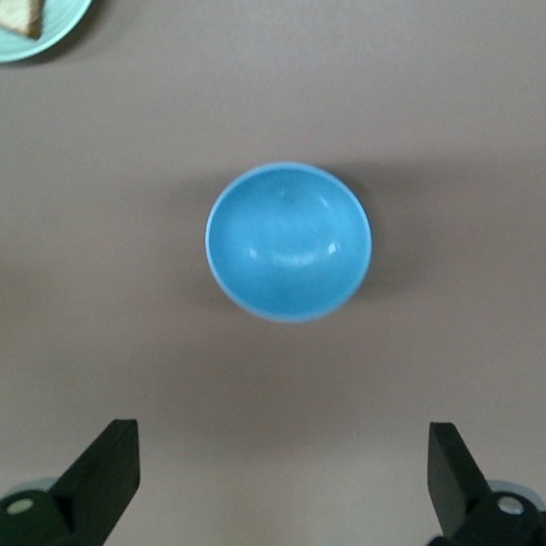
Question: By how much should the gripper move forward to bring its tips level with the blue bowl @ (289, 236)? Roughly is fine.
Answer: 0.28m.

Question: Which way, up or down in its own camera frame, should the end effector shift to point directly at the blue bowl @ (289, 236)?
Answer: Up.

